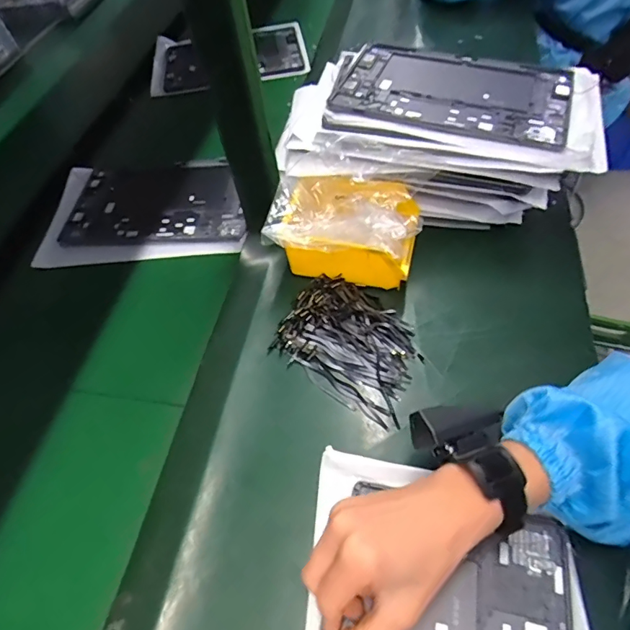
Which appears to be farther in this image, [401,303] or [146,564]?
[401,303]

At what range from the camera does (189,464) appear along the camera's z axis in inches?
16.73

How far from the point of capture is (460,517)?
12.81 inches

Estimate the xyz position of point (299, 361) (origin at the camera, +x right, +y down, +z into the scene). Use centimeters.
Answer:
(-1.6, 4.7, 47.6)

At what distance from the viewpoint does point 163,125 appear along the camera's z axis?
746 millimetres

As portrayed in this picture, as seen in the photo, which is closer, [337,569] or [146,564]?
[337,569]

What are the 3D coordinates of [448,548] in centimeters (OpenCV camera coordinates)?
(9.0, 15.8, 31.5)

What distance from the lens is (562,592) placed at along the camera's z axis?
1.129ft

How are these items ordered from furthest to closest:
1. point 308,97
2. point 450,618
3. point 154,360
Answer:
point 308,97 > point 154,360 > point 450,618

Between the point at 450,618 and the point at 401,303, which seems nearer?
the point at 450,618

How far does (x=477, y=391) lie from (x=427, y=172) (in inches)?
9.19

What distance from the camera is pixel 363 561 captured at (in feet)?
0.955

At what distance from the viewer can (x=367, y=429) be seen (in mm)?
431

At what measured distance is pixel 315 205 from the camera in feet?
1.647

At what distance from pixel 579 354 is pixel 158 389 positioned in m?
0.432

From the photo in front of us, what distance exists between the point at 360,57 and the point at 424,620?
1.967 ft

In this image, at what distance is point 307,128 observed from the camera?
0.538m

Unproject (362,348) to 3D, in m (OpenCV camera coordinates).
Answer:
(0.048, 0.034, 0.472)

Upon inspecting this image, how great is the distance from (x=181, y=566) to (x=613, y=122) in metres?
1.566

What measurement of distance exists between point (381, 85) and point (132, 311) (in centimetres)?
39.2

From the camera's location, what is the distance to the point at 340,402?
1.468ft

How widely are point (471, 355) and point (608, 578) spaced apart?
0.689 ft

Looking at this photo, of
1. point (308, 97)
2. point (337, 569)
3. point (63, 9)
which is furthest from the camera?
point (63, 9)
